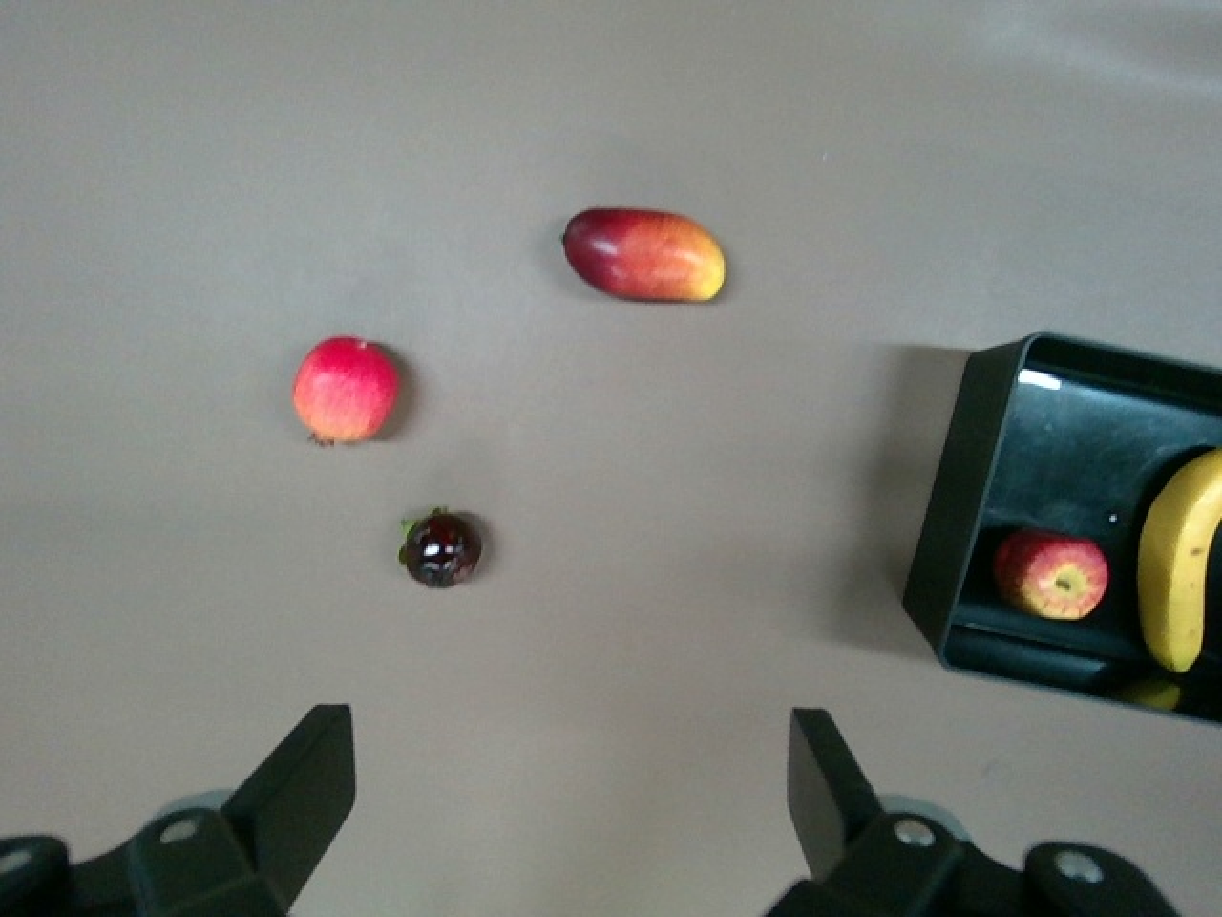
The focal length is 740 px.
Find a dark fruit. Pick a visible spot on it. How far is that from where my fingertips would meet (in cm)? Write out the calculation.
Where the fingertips would meet: at (570, 746), depth: about 16.4 cm
Dark fruit: at (443, 545), depth: about 57.0 cm
Forward = object depth - fingertip depth = 57.0 - 16.4 = 40.6 cm
Right of the fingertips: about -12.3 cm
Down from the fingertips: about -0.2 cm
Distance = sqrt(forward^2 + right^2 + down^2) = sqrt(40.6^2 + (-12.3)^2 + (-0.2)^2) = 42.4 cm
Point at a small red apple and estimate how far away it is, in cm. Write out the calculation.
Pixel: (1051, 574)
Opposite edges: (1040, 616), (1058, 534)
Size in pixels = sqrt((1058 - 1040)^2 + (616 - 534)^2) = 84 px
True size: about 6.3 cm
Distance from the camera = focal length * true size / size in pixels = 740 * 6.3 / 84 = 55.5 cm
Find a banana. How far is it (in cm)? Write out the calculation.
Pixel: (1186, 511)
Opposite edges: (1160, 663), (1190, 461)
Size in pixels = sqrt((1190 - 1160)^2 + (663 - 461)^2) = 204 px
True size: about 16.6 cm
Distance from the camera = focal length * true size / size in pixels = 740 * 16.6 / 204 = 60.2 cm
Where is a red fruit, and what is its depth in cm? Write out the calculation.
Pixel: (346, 386)
Opposite edges: (308, 427), (382, 352)
Size in pixels = sqrt((382 - 308)^2 + (427 - 352)^2) = 105 px
True size: about 7.7 cm
Distance from the camera = focal length * true size / size in pixels = 740 * 7.7 / 105 = 54.3 cm
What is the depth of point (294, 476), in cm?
61.3
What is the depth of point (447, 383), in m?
0.599
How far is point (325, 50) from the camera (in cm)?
56.5
